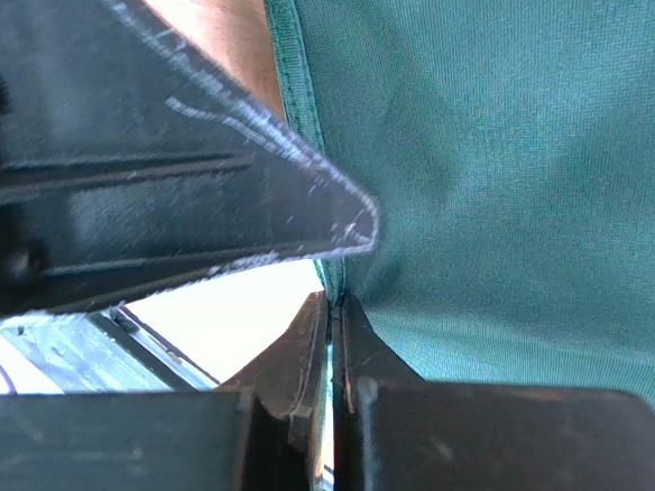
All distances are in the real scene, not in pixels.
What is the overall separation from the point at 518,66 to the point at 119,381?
0.32 meters

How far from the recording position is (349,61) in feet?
0.42

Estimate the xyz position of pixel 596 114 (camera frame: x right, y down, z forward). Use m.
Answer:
(0.058, -0.028, 0.103)

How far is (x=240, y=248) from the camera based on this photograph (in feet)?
0.35

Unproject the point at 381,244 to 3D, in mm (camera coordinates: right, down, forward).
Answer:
(16, 0, 143)

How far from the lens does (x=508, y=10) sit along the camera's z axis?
4.05 inches

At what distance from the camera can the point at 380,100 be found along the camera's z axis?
128 millimetres

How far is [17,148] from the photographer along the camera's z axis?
0.09 m

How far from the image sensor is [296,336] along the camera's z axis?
10.5cm

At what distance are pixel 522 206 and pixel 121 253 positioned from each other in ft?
0.31

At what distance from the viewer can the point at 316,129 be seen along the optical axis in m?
0.14

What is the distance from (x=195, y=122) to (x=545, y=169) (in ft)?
0.26

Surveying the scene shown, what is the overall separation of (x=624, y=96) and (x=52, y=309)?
0.12 meters

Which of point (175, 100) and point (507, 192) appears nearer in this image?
point (175, 100)

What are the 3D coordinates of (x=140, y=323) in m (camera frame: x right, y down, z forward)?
(-0.113, 0.047, 0.293)

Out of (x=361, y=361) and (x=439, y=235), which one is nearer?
(x=361, y=361)

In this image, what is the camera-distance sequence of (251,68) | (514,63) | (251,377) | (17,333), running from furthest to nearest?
(17,333)
(251,68)
(514,63)
(251,377)

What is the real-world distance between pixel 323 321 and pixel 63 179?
0.06m

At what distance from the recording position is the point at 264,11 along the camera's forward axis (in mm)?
144

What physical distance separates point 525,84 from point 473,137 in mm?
17

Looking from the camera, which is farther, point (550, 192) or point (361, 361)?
point (550, 192)

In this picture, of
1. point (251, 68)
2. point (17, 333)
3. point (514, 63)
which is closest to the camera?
point (514, 63)

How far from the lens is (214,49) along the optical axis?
0.530 feet
